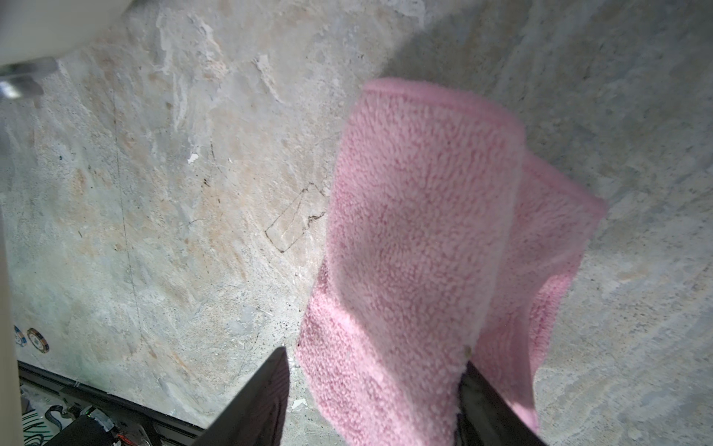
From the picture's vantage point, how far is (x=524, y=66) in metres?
0.10

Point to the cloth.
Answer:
[424, 212]

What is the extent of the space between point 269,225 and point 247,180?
0.03m

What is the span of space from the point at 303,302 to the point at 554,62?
18.3cm

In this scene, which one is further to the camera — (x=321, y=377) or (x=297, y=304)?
(x=297, y=304)

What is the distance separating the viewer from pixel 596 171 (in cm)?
10.5

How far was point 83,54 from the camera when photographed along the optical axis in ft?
0.57

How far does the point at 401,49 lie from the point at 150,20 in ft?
0.51

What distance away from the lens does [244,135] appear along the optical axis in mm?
153

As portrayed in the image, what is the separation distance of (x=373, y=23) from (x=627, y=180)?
125 mm

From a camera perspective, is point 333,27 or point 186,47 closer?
point 333,27

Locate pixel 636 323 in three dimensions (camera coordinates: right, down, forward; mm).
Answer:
(129, 46, 118)

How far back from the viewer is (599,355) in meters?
0.13

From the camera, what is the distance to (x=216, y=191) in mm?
174

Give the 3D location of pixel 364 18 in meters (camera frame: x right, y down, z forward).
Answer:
(0.000, -0.086, 0.114)

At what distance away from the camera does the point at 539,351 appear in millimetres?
120

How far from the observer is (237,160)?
6.32 inches

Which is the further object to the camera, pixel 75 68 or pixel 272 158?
pixel 75 68
